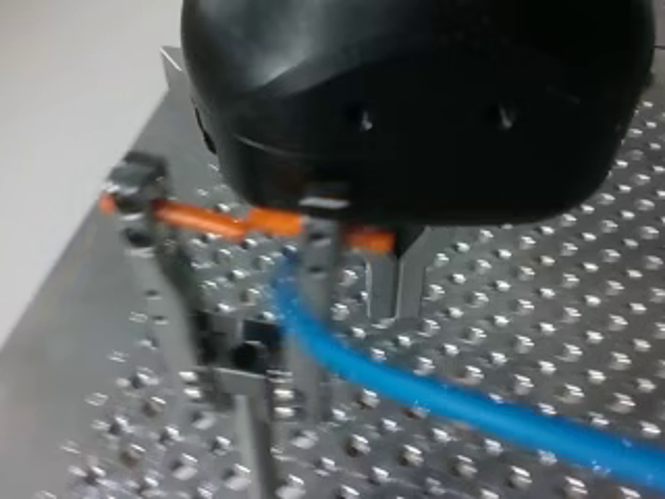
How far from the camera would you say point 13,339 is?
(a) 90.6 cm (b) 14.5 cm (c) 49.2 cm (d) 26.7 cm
d
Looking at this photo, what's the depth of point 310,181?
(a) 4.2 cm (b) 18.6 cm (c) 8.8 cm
c
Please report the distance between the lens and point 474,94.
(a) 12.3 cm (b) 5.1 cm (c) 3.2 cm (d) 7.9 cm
d
